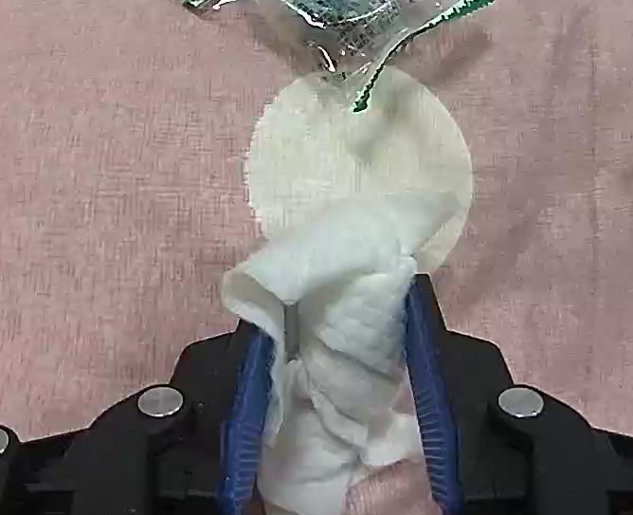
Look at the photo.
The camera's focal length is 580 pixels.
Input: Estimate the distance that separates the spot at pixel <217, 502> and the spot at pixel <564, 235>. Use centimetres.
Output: 14.8 cm
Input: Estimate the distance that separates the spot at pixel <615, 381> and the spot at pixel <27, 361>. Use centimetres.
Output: 17.4 cm
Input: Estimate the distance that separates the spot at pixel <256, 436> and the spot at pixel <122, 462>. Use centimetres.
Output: 2.5 cm
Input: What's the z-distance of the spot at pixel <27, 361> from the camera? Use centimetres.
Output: 11.9 cm
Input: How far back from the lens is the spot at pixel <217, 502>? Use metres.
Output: 0.071 m
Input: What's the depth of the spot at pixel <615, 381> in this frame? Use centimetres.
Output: 17.6 cm
